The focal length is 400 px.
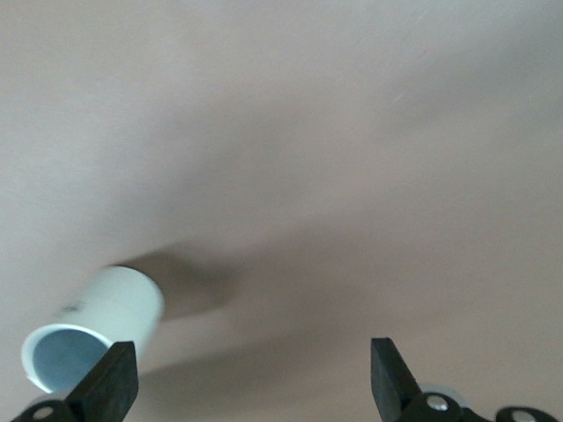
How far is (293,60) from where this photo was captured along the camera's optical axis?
312 millimetres

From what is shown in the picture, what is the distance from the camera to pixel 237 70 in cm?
31.9

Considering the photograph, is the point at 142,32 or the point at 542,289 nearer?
the point at 142,32

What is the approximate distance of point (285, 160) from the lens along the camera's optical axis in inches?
13.57

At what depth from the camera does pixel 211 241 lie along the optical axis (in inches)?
14.95

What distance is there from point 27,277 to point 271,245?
0.838ft

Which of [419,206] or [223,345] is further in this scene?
[223,345]

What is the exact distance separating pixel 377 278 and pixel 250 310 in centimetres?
13.0

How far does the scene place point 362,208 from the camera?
1.170 ft

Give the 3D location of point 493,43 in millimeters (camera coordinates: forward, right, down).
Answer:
(297, 161, -127)

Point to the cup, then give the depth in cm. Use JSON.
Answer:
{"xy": [95, 327], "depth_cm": 30.9}

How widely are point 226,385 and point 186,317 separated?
0.097 metres

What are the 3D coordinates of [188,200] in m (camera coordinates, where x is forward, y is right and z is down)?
(0.365, -0.085, -0.010)

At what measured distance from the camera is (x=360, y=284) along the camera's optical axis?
387mm

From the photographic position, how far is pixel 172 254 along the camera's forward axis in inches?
15.22

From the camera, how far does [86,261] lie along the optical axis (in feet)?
1.296

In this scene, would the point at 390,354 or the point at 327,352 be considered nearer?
the point at 390,354

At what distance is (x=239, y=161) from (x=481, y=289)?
0.849 feet
